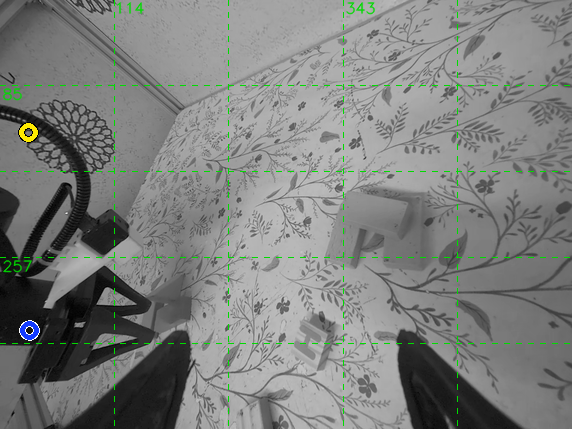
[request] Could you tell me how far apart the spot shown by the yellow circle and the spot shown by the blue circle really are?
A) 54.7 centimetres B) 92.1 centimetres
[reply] A
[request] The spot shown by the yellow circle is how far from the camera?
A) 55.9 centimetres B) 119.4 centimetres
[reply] A
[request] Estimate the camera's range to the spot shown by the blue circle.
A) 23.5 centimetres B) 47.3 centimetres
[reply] A
